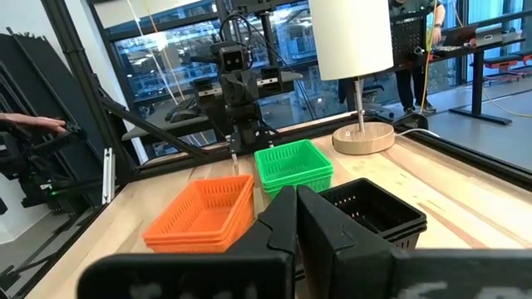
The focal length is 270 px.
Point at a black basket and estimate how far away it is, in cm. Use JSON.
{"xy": [374, 207], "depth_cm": 36.2}
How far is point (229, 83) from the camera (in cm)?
56.7
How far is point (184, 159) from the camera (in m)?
0.772
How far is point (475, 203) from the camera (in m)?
0.369
